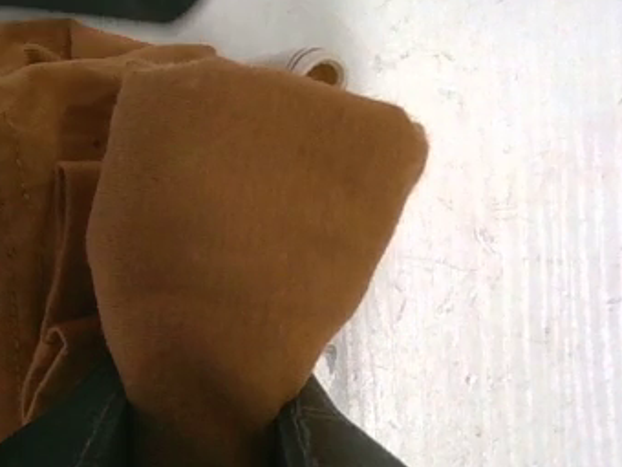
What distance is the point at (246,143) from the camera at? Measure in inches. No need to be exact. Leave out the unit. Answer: 4
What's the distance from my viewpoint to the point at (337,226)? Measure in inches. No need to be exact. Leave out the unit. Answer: 4
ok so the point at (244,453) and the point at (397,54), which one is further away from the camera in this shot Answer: point at (397,54)
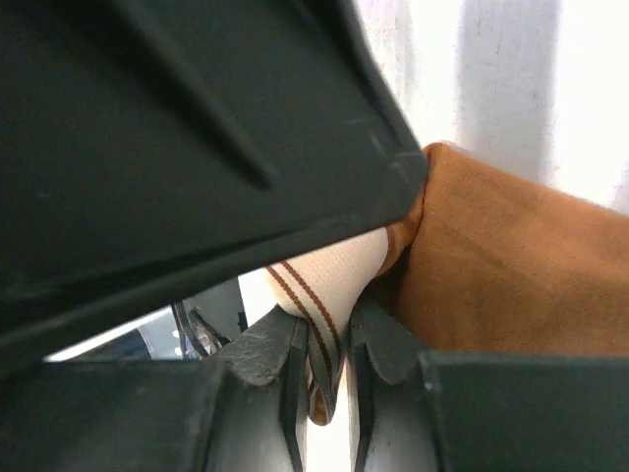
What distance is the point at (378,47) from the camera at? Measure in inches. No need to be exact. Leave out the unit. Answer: 5
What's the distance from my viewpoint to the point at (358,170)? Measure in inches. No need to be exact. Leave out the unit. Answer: 3
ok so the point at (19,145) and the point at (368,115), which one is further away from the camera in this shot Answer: point at (368,115)
